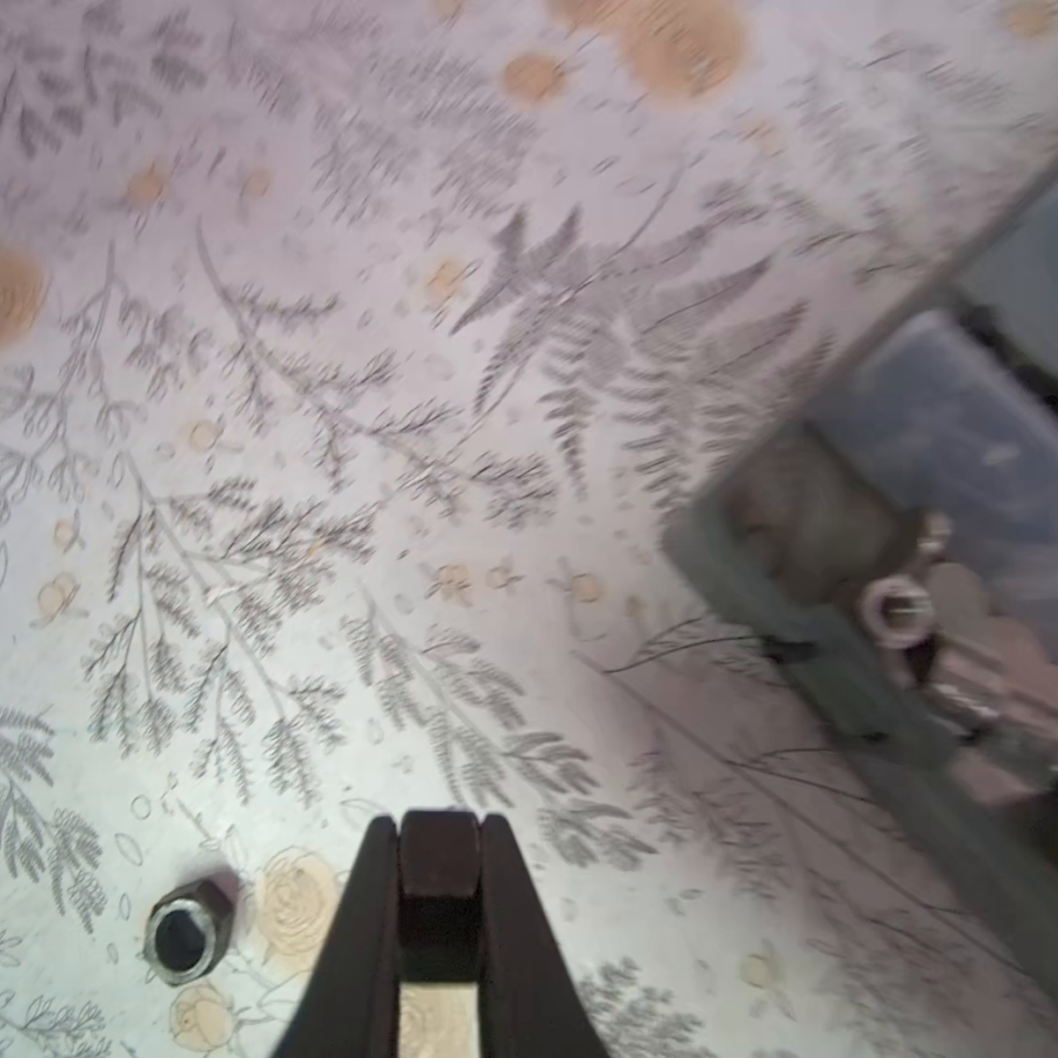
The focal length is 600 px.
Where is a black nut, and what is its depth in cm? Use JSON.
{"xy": [189, 923], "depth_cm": 16.7}
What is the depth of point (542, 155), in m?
0.212
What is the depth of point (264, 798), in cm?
18.1
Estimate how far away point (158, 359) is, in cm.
20.8
